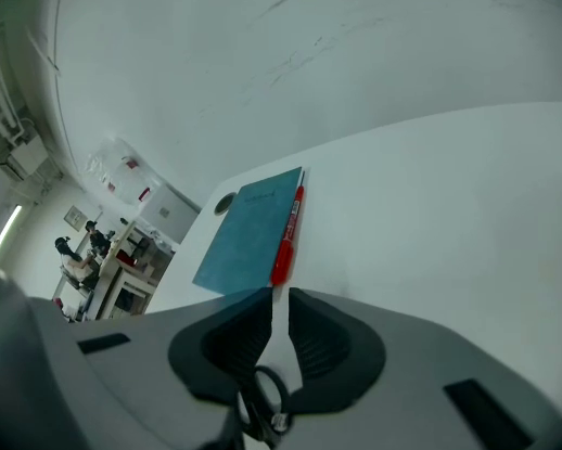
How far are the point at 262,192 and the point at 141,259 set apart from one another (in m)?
4.42

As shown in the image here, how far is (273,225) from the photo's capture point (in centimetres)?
21.1

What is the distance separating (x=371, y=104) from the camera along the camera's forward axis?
33.0 centimetres

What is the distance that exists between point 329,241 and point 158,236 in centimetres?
136.9

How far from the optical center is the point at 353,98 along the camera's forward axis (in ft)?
1.09

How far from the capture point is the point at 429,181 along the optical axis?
136 millimetres

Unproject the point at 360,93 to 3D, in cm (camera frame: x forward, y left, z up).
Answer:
(31.8, -20.8, 33.1)

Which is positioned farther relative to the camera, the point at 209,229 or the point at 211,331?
the point at 209,229

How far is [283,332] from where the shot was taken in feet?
0.45

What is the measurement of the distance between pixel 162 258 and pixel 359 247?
3.31 metres

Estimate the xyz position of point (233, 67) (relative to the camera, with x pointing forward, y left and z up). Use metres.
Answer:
(0.336, 0.137, 0.448)

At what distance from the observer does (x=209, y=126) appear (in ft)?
1.76

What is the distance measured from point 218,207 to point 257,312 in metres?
0.32

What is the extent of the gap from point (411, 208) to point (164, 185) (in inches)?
51.25

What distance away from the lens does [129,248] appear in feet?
10.73

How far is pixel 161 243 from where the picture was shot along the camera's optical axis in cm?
163.8

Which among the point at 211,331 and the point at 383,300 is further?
the point at 383,300

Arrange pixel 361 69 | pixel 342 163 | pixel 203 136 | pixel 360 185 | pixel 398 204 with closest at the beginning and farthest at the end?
1. pixel 398 204
2. pixel 360 185
3. pixel 342 163
4. pixel 361 69
5. pixel 203 136

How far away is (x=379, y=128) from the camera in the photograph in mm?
227

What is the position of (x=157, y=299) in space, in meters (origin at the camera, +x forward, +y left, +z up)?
(0.282, 0.253, -0.162)

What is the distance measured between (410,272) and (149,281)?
2498 millimetres

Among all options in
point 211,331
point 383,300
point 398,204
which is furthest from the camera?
point 398,204

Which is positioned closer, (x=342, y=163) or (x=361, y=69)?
(x=342, y=163)
